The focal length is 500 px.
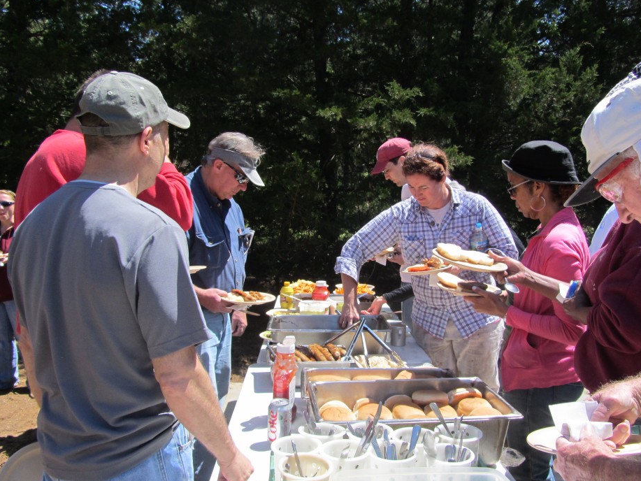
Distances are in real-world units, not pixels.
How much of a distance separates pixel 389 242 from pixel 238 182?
3.19 feet

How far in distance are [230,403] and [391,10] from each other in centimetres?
624

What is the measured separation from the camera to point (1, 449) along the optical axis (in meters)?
3.96

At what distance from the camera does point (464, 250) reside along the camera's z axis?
106 inches

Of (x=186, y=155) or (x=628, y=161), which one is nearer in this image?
(x=628, y=161)

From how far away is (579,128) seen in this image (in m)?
7.20

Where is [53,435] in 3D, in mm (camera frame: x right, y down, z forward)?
(-685, 502, 1301)

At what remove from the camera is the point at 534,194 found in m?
2.38

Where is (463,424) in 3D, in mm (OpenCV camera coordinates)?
(457, 587, 1582)

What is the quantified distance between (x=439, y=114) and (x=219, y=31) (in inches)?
135

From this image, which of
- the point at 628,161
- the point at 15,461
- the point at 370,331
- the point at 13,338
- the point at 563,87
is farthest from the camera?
the point at 563,87

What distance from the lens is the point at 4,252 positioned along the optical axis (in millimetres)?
4991

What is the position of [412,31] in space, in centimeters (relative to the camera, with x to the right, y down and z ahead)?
(143, -326, 790)

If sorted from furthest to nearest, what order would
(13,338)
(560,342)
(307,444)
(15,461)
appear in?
1. (13,338)
2. (560,342)
3. (15,461)
4. (307,444)

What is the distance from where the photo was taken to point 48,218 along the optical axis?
50.2 inches

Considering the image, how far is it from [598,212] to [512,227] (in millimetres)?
1320

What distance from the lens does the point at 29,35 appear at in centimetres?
811

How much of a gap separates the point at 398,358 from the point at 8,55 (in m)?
8.16

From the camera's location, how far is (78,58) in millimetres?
7764

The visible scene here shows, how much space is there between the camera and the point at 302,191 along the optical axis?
7194 millimetres

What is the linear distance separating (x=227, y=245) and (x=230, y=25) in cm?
542

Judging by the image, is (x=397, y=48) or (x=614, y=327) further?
(x=397, y=48)

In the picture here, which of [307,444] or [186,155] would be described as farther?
[186,155]
